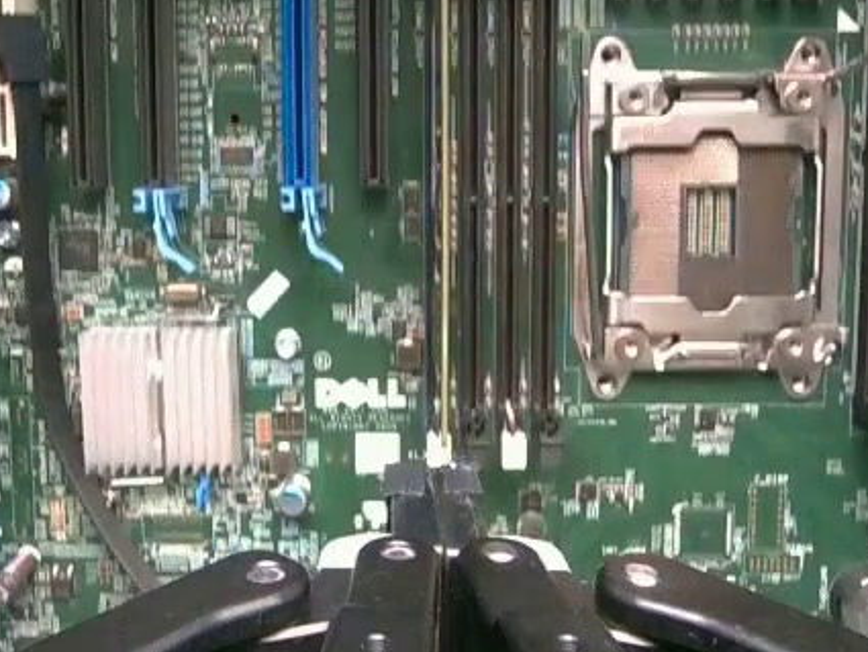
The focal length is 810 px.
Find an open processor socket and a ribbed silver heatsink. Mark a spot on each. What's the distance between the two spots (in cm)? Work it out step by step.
Open processor socket: at (713, 213), depth ≈ 22.7 cm
Ribbed silver heatsink: at (158, 395), depth ≈ 23.0 cm
Offset across the image ≈ 16.7 cm
Depth offset = 23.0 - 22.7 = 0.3 cm
Distance = √(offset across the image² + depth offset²) = √(16.7² + 0.3²) = 16.7 cm
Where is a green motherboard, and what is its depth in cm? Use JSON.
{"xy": [399, 315], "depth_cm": 23.5}
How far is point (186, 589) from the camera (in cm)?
9.5
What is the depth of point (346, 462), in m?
0.239
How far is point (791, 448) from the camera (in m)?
0.234
